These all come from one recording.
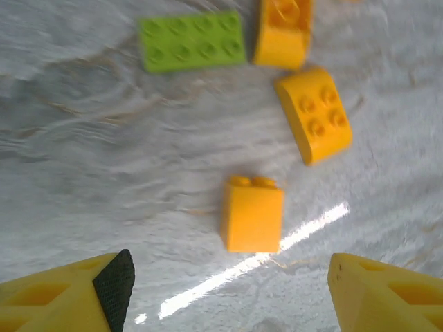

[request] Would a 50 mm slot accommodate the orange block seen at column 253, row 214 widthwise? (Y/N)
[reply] Y
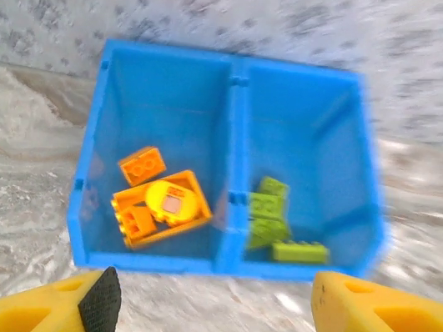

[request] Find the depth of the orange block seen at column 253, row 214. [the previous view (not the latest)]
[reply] 158 mm
